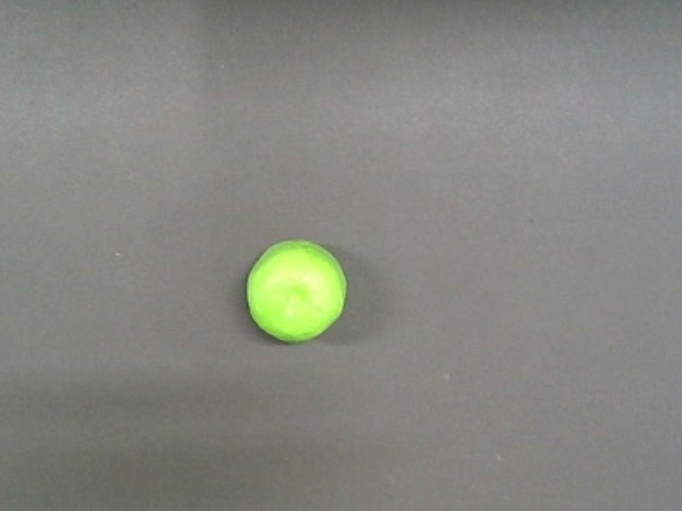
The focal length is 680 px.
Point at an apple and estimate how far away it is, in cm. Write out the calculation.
Position in the image: (296, 293)
Opposite edges: (259, 327), (332, 254)
Apparent span = √((332 - 259)² + (327 - 254)²) = 103 px
True span ≈ 7.8 cm
Depth = focal length × true span / apparent span = 680 × 7.8 / 103 = 51.5 cm
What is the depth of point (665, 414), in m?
0.59
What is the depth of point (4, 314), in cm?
57.6
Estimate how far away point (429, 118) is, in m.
0.54
